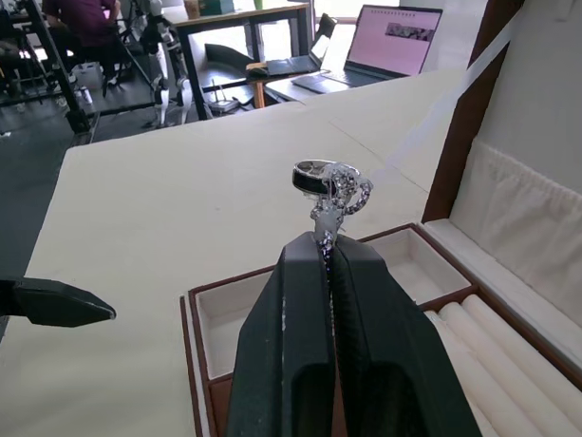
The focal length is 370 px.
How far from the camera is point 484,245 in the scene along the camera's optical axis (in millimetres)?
233

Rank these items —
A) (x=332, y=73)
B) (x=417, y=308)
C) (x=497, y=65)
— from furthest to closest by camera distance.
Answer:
(x=332, y=73), (x=497, y=65), (x=417, y=308)

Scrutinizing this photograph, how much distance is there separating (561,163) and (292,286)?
0.178 metres

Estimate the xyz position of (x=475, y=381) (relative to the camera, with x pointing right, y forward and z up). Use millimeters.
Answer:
(82, 163, -72)

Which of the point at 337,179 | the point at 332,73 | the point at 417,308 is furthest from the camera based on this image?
the point at 332,73

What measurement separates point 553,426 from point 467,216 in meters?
0.130

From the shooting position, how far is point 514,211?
208 mm

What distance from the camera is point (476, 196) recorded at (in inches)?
9.19

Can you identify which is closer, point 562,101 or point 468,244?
point 562,101

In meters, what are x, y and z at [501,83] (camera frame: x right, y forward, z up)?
(0.121, 0.207, 0.077)

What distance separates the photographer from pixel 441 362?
0.203 feet

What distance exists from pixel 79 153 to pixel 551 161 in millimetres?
611

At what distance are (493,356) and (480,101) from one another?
0.144 m

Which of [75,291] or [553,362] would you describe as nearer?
[553,362]

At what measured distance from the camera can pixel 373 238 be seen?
0.244 metres

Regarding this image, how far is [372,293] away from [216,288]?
0.549 feet

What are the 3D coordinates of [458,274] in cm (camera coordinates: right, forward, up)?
(9.6, 21.2, -3.2)

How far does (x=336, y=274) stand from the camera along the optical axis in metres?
0.083

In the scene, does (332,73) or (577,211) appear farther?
(332,73)

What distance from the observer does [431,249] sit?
0.233m

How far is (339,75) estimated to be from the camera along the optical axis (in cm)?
128.9

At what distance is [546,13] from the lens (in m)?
0.177

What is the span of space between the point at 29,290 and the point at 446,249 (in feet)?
0.798
